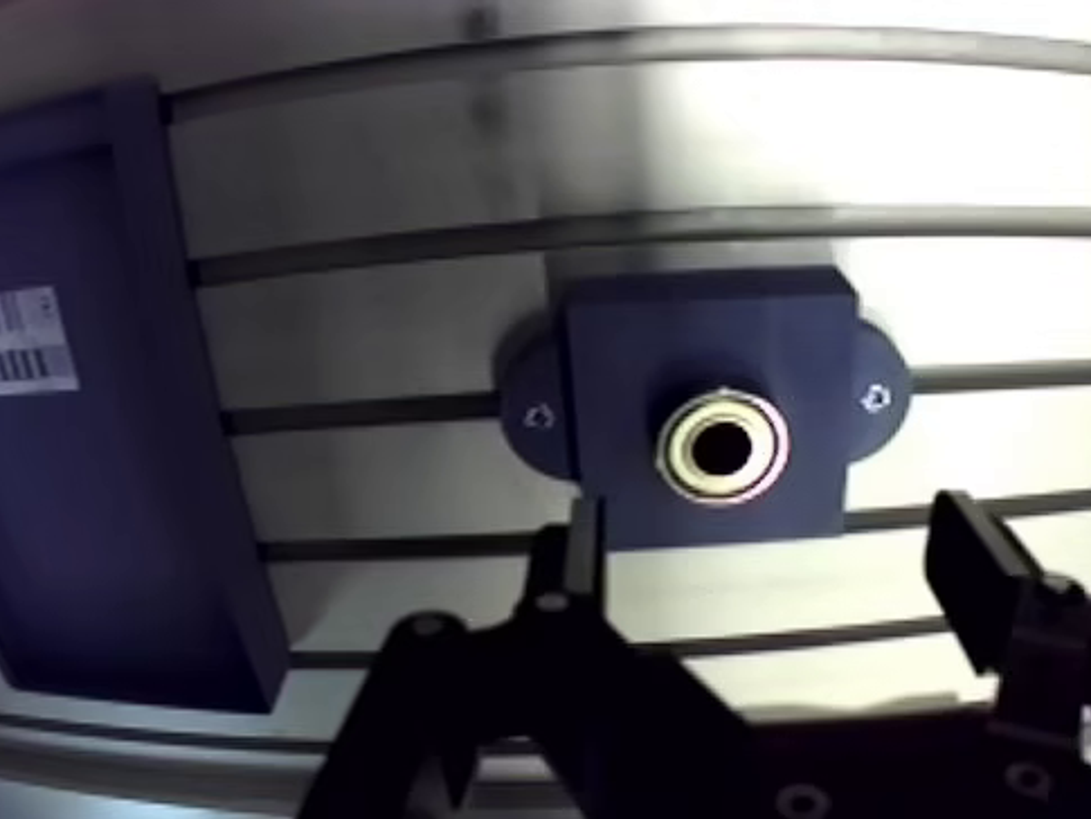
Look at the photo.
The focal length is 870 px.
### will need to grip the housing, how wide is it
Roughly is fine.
Approximately 3 inches.

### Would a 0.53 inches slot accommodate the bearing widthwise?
No.

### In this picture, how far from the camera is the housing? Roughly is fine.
Approximately 9 inches.

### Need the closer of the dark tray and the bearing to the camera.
The bearing.

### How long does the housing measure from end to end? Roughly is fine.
Approximately 5 inches.

